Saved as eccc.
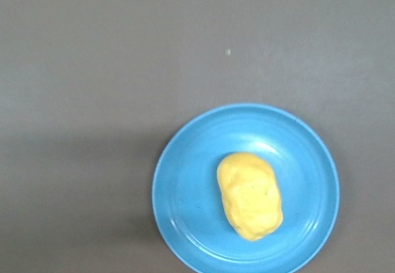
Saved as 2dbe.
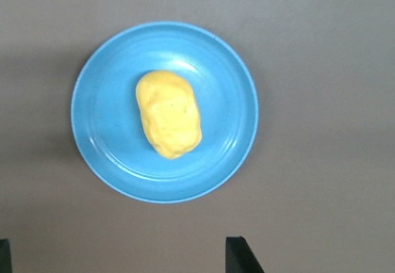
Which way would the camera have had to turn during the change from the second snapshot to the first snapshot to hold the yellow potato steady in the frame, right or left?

right

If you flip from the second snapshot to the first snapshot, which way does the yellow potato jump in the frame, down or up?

down

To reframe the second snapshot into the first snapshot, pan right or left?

left

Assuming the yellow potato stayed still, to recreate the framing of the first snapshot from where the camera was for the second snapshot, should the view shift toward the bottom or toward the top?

toward the top

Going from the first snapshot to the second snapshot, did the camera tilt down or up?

down

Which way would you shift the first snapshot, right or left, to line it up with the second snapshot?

left

